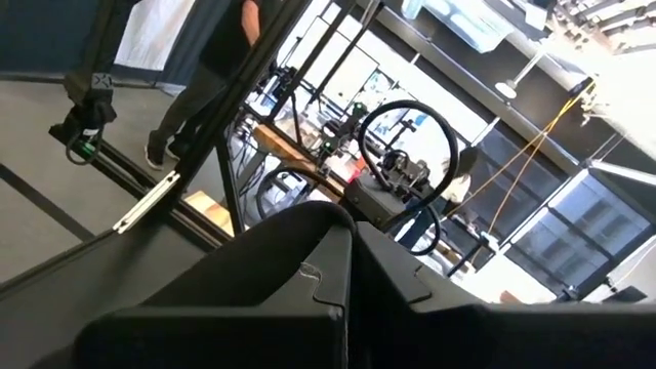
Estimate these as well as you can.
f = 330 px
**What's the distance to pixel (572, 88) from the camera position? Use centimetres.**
413.8cm

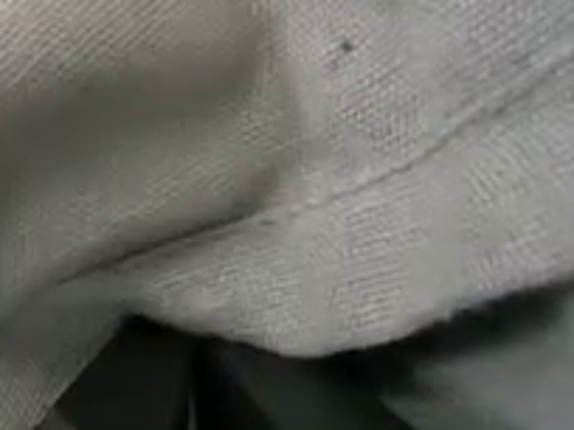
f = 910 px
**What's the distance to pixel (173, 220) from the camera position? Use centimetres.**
8.0cm

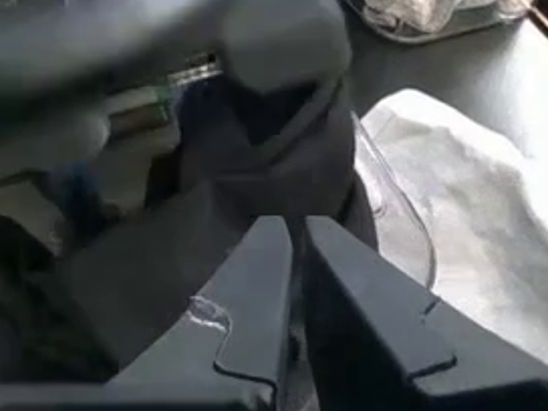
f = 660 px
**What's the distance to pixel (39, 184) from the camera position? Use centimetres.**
18.8cm

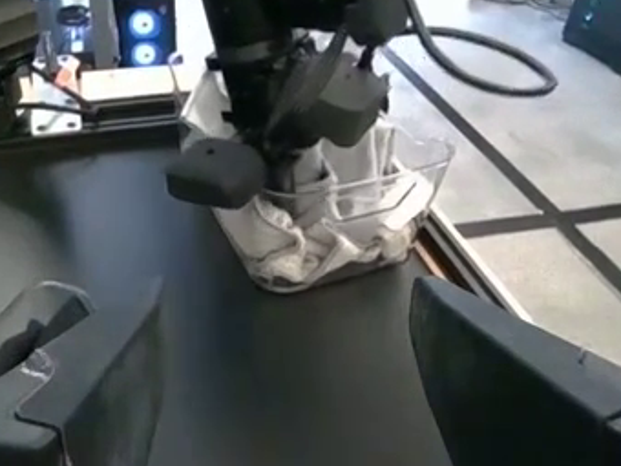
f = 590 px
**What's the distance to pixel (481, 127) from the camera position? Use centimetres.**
245.3cm

